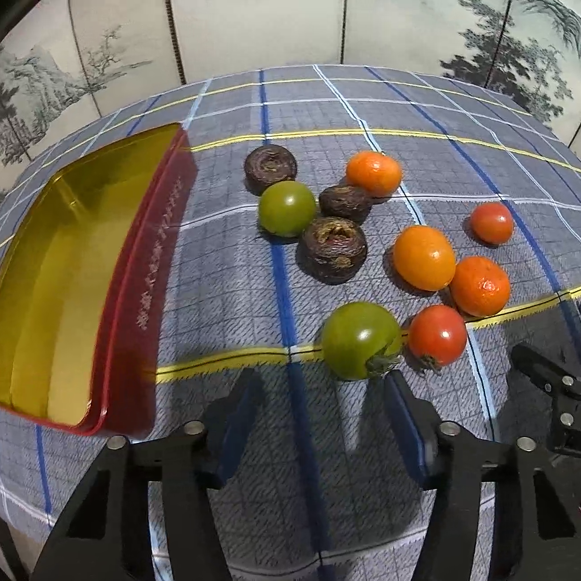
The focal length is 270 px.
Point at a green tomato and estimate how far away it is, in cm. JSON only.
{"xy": [363, 342], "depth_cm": 11.1}
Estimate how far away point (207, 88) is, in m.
0.342
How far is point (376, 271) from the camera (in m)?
0.165
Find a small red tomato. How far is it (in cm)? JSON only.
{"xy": [492, 221], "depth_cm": 16.3}
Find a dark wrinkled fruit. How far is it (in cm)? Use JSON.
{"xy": [333, 245], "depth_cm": 14.5}
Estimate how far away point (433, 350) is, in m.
0.119
